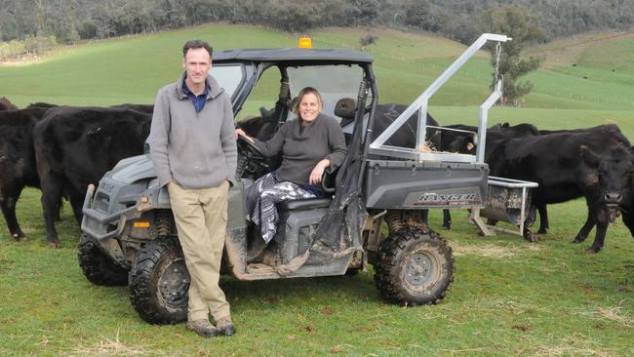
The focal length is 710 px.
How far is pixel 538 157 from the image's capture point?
34.2 feet

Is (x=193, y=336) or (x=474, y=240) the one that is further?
(x=474, y=240)

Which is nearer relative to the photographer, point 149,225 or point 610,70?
point 149,225

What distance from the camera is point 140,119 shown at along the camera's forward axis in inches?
366

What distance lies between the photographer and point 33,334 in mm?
5262

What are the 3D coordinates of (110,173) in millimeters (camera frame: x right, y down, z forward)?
(-1806, -47, 6250)

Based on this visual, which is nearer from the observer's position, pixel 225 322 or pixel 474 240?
pixel 225 322

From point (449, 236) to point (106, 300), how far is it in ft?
18.0

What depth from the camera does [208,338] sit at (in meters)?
5.23

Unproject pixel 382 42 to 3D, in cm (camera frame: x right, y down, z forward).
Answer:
(734, -1517, 7956)

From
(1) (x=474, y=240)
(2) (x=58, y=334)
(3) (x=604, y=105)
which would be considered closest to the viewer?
(2) (x=58, y=334)

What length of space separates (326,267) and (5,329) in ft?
8.32

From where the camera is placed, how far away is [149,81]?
184 feet

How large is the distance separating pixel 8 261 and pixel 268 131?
3222mm

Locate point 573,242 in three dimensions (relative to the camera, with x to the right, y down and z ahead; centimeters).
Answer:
(366, 91, 1021)

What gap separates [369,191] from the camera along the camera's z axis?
19.8 ft

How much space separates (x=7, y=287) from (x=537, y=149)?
24.3 feet

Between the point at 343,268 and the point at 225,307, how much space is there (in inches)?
45.7

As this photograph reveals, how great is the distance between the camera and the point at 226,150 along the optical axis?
5332 millimetres

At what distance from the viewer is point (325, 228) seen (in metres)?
5.91

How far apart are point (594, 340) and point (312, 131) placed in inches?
109

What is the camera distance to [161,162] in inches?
202

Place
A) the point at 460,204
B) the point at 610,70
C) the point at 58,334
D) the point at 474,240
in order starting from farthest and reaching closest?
the point at 610,70
the point at 474,240
the point at 460,204
the point at 58,334
